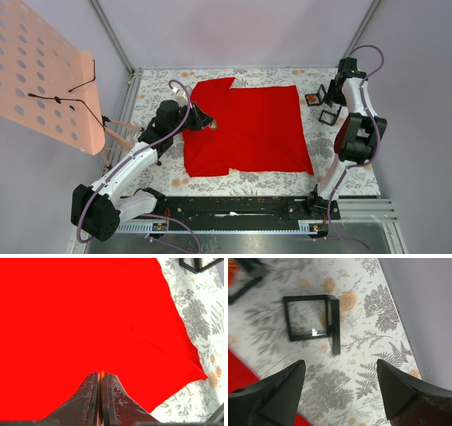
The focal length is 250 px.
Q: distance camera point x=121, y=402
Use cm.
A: 9.4
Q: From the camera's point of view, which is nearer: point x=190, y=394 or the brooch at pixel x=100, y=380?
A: brooch at pixel x=100, y=380
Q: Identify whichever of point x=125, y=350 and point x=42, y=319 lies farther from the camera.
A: point x=125, y=350
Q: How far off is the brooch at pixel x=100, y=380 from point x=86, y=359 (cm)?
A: 26.1
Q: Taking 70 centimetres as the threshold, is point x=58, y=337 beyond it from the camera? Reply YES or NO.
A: NO.
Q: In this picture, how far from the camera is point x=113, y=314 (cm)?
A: 44.3
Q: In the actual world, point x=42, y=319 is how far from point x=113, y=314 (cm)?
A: 13.7
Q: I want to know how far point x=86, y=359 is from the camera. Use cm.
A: 38.6
